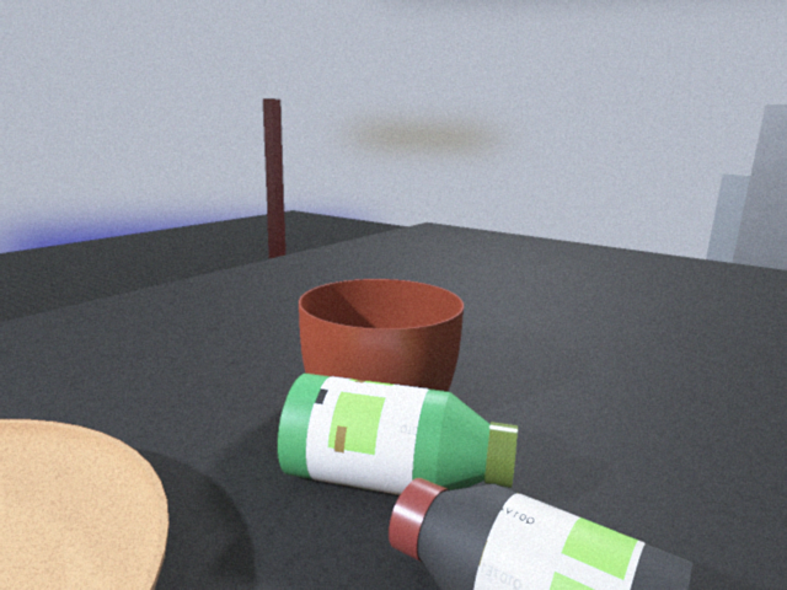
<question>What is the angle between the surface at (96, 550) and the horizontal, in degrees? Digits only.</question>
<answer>20</answer>
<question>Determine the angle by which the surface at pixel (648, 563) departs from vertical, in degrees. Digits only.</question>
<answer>89</answer>
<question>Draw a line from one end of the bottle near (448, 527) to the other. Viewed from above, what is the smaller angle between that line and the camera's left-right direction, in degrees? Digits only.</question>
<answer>34</answer>
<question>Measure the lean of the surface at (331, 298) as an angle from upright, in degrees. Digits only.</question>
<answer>1</answer>
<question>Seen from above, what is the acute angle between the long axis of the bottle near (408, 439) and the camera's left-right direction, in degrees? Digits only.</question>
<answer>14</answer>
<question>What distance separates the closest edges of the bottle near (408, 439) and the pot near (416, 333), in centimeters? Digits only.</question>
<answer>0.9</answer>
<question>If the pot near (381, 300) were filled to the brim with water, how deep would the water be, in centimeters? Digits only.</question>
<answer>6.3</answer>
